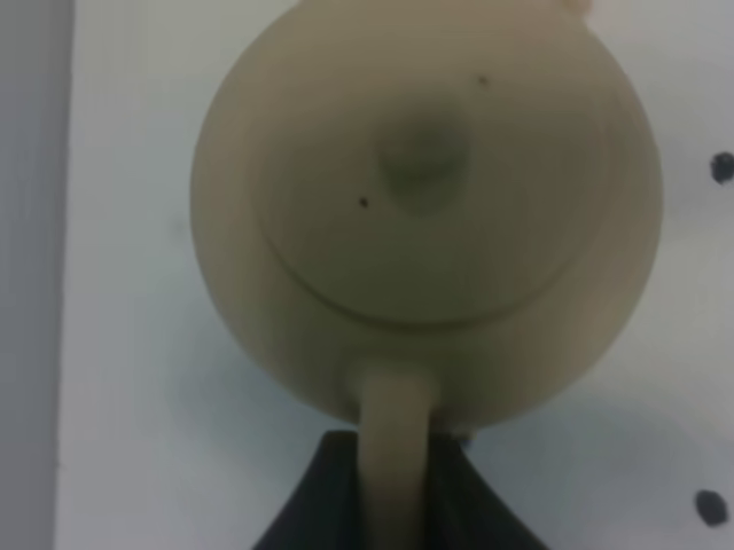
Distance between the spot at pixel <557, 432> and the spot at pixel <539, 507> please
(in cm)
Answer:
About 2.5 centimetres, straight-line.
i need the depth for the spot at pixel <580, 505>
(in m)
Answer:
0.213 metres or so.
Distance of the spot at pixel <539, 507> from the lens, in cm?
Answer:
22.0 centimetres, roughly.
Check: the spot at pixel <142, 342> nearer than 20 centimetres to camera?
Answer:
nope
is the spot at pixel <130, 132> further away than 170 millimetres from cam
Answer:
yep
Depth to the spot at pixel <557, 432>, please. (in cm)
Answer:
Maybe 21.7 centimetres.
